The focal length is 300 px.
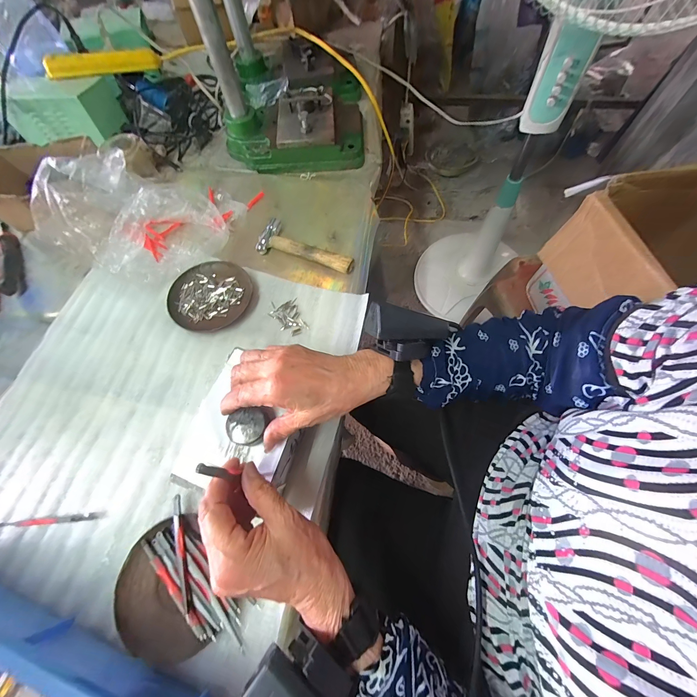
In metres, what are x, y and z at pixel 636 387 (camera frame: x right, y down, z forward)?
(0.203, 0.027, 0.214)

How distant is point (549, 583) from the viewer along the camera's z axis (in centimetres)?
20.8

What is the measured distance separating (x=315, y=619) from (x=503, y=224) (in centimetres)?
109.2

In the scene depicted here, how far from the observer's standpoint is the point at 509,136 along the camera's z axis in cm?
132.0

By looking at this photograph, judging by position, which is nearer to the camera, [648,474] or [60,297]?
[648,474]

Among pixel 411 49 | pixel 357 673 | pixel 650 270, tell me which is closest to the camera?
pixel 357 673

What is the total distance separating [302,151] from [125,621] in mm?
667

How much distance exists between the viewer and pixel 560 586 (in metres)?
0.202

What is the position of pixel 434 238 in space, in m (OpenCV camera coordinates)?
(0.342, -0.437, 1.203)

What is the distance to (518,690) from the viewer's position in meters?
0.246

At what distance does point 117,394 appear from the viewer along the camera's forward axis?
388 millimetres

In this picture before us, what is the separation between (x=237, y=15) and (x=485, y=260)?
0.837 m

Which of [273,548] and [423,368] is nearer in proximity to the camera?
[273,548]

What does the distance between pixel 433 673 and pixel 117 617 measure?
0.286 metres

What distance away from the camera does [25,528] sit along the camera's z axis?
1.077ft

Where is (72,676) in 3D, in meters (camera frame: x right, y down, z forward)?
(-0.210, 0.249, 0.231)

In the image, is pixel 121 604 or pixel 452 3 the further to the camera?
pixel 452 3

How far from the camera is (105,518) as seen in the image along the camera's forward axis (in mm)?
330

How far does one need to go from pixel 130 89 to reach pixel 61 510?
74.5 cm

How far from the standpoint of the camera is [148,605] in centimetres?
29.1

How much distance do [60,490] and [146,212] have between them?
355 millimetres

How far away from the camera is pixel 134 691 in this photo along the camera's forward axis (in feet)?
0.789

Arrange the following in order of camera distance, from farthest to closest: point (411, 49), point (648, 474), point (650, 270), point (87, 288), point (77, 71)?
1. point (411, 49)
2. point (77, 71)
3. point (87, 288)
4. point (650, 270)
5. point (648, 474)
